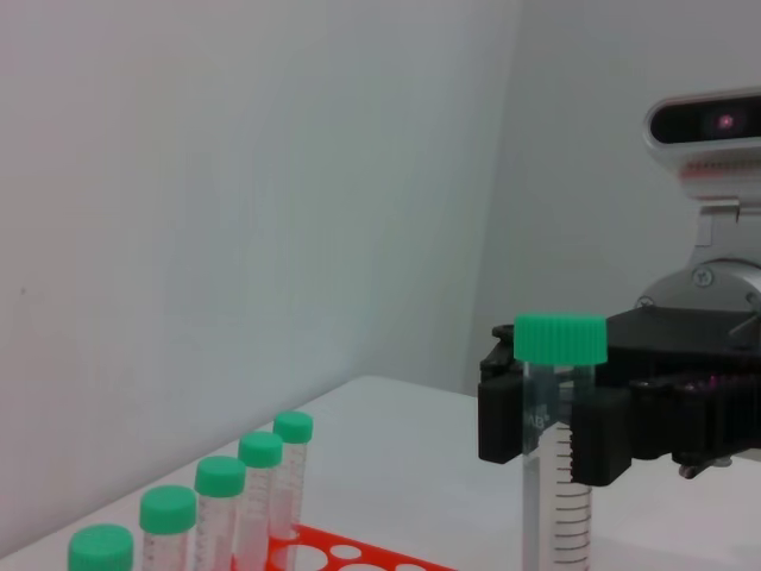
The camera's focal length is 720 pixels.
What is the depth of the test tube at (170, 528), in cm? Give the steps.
Actual span ≈ 1.8 cm
Endpoints: (142, 528), (190, 528)
Span in pixels = 190 − 142 = 48 px
Distance from the camera = focal length × actual span ÷ span in pixels = 720 × 1.8 ÷ 48 = 27.0 cm
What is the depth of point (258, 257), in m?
0.621
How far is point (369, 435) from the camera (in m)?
0.690
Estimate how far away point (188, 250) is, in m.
0.541
